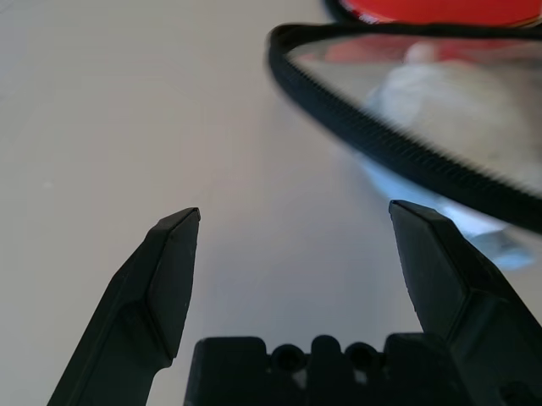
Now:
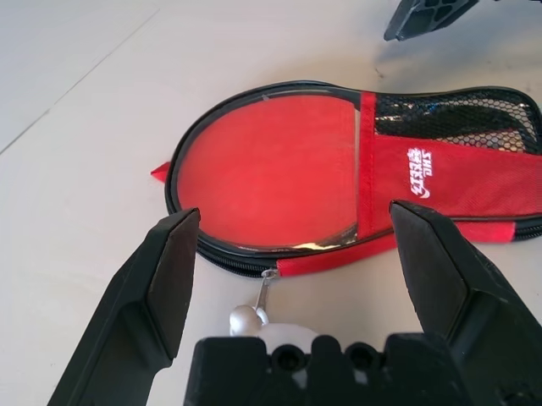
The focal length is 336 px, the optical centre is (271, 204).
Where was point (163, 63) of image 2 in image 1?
out of view
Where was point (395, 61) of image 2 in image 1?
out of view
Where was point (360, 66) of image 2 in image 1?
out of view
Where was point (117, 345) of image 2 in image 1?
on the gripper
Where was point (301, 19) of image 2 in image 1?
out of view
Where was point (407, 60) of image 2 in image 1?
out of view
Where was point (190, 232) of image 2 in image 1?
on the gripper
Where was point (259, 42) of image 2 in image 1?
out of view
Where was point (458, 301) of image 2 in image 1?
on the gripper
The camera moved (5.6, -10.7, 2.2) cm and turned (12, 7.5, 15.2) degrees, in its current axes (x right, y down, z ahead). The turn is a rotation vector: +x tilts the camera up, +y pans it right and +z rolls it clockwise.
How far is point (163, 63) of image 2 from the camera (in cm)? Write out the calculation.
In image 1: out of view, so can't triangulate
Estimated depth ≈ 39.8 cm
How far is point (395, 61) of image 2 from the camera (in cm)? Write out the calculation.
In image 1: out of view, so can't triangulate
Estimated depth ≈ 33.2 cm
